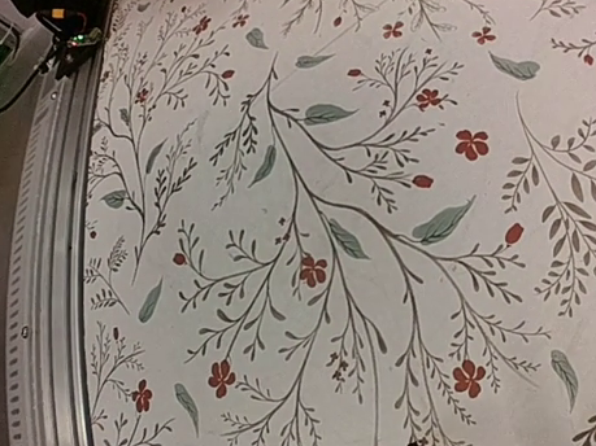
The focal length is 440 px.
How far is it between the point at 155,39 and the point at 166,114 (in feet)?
0.368

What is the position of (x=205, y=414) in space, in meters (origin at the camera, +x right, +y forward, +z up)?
(-0.049, 0.213, -0.099)

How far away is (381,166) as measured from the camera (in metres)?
0.211

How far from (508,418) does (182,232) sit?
0.204 metres

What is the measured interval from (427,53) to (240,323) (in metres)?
0.174

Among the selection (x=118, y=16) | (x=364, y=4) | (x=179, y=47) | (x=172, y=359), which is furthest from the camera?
(x=118, y=16)

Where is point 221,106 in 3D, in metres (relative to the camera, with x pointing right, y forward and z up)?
(-0.052, 0.287, 0.078)

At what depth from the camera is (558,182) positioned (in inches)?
6.50

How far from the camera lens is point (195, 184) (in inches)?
10.74

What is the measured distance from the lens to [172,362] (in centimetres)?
23.6

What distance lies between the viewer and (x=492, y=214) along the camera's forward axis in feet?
0.577

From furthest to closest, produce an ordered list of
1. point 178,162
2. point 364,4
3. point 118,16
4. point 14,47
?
point 14,47 > point 118,16 > point 178,162 > point 364,4

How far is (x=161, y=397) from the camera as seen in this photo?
9.09 inches

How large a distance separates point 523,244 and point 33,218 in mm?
409

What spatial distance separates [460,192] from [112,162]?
0.269 m

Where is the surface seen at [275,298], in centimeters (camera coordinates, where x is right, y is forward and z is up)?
(-1.1, 21.6, -3.7)

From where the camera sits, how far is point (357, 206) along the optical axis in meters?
0.210

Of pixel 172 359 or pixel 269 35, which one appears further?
pixel 269 35

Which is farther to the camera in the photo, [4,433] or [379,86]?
[4,433]

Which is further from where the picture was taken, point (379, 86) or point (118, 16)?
point (118, 16)

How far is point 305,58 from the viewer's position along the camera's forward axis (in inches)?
10.39

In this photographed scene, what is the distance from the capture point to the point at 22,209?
399 mm

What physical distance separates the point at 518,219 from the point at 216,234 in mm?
161
